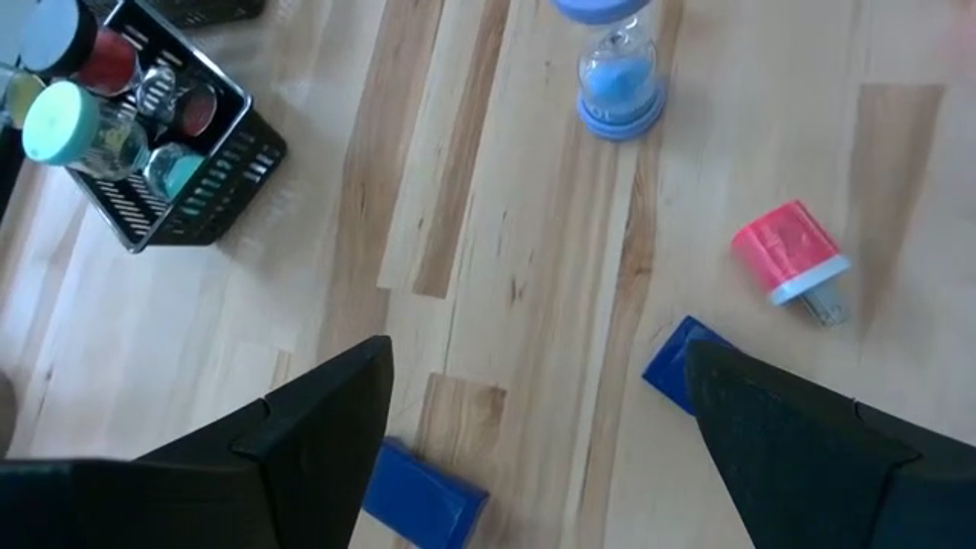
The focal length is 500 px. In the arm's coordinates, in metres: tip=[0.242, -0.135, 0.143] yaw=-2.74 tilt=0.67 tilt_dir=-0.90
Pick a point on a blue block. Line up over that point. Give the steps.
Blue block: at (421, 502)
Where the gripper would land: (571, 399)
Error right in the image ≈ -0.074 m
Error up in the image ≈ -0.048 m
Image right, in the arm's axes = (cos(yaw), sin(yaw)) = (cos(-2.74), sin(-2.74)) = (-0.920, -0.391)
Image up, in the arm's axes = (-sin(yaw), cos(yaw)) = (0.391, -0.920)
Move = error right · image right + error up · image up = -0.074 · (-0.920, -0.391) + (-0.048) · (0.391, -0.920) = (0.049, 0.073) m
Target = tip + move = (0.242, -0.135) + (0.049, 0.073) = (0.291, -0.062) m
Length of the move = √(0.049² + 0.073²) = 0.088 m
Lined up before moving (within 0.02 m)? 0.088 ≥ 0.02, so no
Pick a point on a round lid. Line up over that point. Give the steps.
Round lid: at (63, 115)
Where the gripper would land: (571, 399)
Error right in the image ≈ -0.240 m
Error up in the image ≈ 0.136 m
Image right, in the arm's axes = (cos(yaw), sin(yaw)) = (cos(-2.74), sin(-2.74)) = (-0.920, -0.391)
Image up, in the arm's axes = (-sin(yaw), cos(yaw)) = (0.391, -0.920)
Move = error right · image right + error up · image up = -0.240 · (-0.920, -0.391) + 0.136 · (0.391, -0.920) = (0.274, -0.031) m
Target = tip + move = (0.242, -0.135) + (0.274, -0.031) = (0.516, -0.166) m
Length of the move = √(0.274² + (-0.031)²) = 0.276 m
Lined up before moving (within 0.02 m)? 0.276 ≥ 0.02, so no
